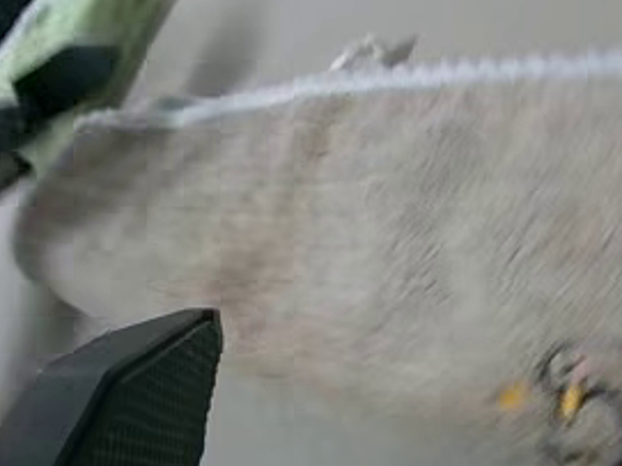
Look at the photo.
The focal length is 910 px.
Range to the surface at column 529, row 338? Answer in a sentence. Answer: The surface at column 529, row 338 has a depth from the camera of 20.5 cm.
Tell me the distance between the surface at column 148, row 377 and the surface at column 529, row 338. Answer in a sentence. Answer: Taking depth into account, the surface at column 148, row 377 and the surface at column 529, row 338 are 13.8 cm apart.
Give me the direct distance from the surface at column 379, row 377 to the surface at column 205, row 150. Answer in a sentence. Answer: The real-world distance between the surface at column 379, row 377 and the surface at column 205, row 150 is approximately 16.1 cm.
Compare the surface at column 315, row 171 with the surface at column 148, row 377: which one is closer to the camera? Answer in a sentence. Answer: Depth-wise, of the surface at column 315, row 171 and the surface at column 148, row 377, the nearer is the surface at column 148, row 377.
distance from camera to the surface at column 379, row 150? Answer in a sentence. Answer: The distance between the lens and the surface at column 379, row 150 is 27.7 cm.
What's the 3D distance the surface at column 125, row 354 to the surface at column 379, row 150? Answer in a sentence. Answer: Between the surface at column 125, row 354 and the surface at column 379, row 150, the distance is 20.0 cm.
